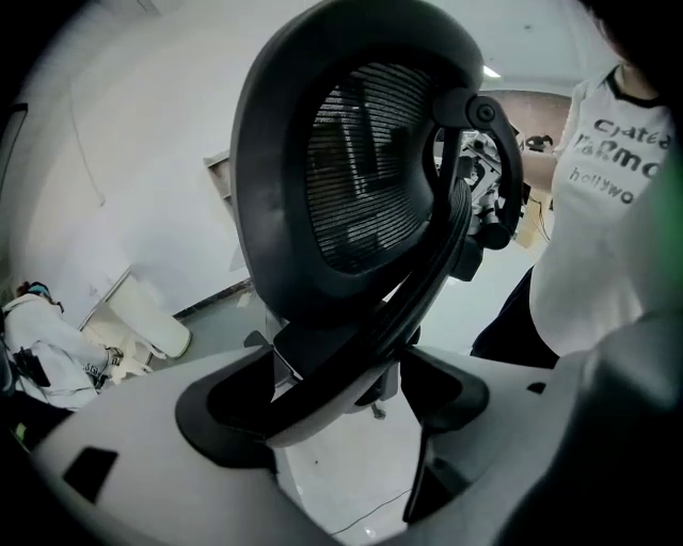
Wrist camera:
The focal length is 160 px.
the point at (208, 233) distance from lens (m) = 1.25
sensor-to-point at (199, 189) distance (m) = 1.01
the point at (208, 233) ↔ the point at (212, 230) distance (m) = 0.05
